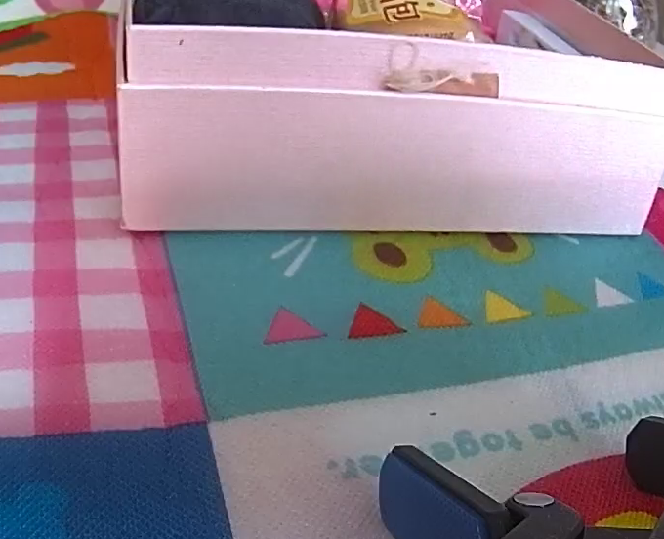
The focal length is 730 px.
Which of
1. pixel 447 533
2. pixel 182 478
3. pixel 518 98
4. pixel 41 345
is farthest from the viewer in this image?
pixel 518 98

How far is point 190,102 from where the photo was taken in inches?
8.02

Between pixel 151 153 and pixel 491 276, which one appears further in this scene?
pixel 491 276

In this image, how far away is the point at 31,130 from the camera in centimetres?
28.1

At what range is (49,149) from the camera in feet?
0.88

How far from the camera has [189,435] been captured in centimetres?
16.6

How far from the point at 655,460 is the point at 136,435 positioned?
12.8 cm

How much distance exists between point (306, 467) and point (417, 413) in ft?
0.11

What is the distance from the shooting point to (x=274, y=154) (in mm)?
220

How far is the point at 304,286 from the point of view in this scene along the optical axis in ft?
0.72

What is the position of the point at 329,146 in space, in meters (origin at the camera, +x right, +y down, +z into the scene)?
(0.000, -0.037, 0.223)

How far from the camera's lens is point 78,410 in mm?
165

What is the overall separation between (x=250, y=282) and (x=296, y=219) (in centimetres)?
3.1

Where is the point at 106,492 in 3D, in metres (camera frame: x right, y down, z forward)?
(-0.047, 0.049, 0.148)

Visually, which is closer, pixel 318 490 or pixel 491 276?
pixel 318 490

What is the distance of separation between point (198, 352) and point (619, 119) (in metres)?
0.16

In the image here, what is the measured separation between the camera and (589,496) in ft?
0.55

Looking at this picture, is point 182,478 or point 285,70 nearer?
point 182,478

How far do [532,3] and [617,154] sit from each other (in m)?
0.13

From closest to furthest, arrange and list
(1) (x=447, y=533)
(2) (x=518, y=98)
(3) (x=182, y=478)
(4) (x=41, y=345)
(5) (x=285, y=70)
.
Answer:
(1) (x=447, y=533) → (3) (x=182, y=478) → (4) (x=41, y=345) → (5) (x=285, y=70) → (2) (x=518, y=98)

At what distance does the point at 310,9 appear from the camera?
0.856ft

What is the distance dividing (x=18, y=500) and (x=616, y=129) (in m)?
0.22

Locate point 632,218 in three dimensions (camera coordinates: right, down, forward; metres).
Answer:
(0.118, -0.020, 0.267)
